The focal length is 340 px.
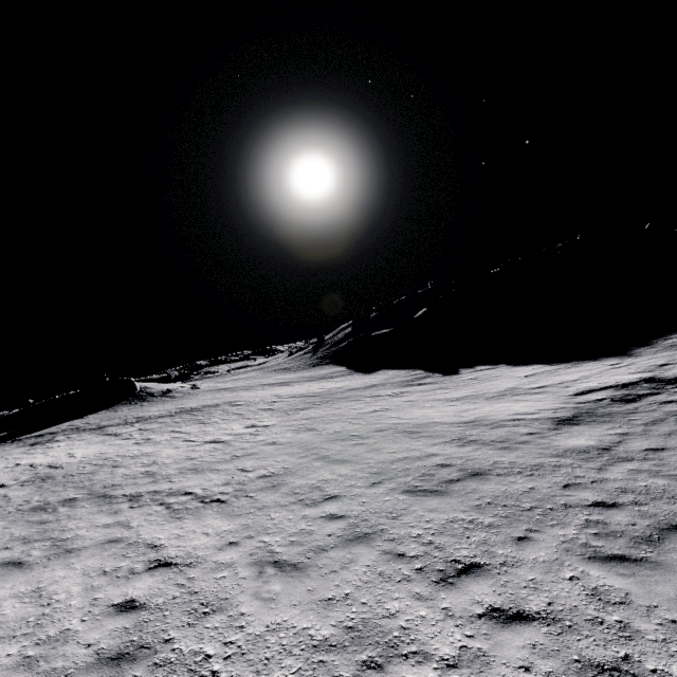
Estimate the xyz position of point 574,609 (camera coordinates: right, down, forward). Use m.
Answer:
(3.29, 3.78, 4.71)

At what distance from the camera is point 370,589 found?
5.55 metres

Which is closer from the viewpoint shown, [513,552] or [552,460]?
[513,552]

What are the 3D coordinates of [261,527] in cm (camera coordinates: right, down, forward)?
(-180, 442, 793)

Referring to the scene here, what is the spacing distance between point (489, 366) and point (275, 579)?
28250mm

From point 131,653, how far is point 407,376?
32.0 m

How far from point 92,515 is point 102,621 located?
555 cm

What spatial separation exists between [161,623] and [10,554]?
5.64 metres

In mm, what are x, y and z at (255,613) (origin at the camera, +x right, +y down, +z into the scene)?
(-1290, 4264, 5258)

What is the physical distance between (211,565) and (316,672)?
130 inches

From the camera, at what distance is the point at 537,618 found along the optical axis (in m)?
4.65

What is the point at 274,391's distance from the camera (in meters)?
37.0

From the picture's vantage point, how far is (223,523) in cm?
834

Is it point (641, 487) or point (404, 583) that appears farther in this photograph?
point (641, 487)

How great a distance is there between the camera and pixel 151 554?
7.18 metres

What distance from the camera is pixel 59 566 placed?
7.11 m

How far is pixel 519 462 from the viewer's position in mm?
9953

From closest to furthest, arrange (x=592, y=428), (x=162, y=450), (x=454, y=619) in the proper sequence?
(x=454, y=619), (x=592, y=428), (x=162, y=450)

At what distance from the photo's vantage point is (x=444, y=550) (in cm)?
635

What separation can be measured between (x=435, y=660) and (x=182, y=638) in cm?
353

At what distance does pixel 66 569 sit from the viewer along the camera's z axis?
696 centimetres

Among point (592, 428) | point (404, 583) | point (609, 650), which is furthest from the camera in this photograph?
point (592, 428)

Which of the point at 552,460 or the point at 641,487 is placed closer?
the point at 641,487
